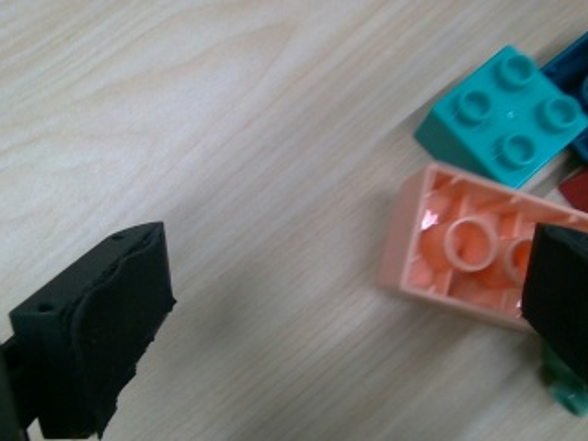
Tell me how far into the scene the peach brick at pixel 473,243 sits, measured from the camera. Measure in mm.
99 mm
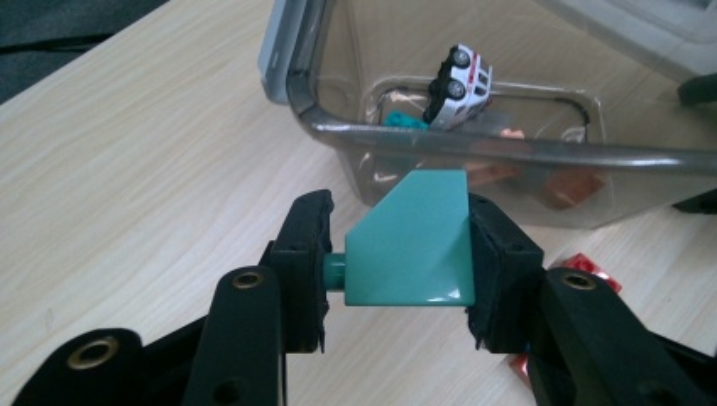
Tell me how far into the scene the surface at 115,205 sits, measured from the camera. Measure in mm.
294 mm
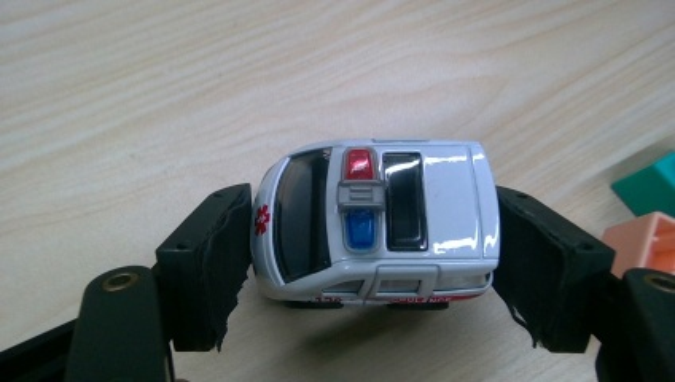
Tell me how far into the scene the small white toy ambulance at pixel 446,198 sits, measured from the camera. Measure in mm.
76 mm
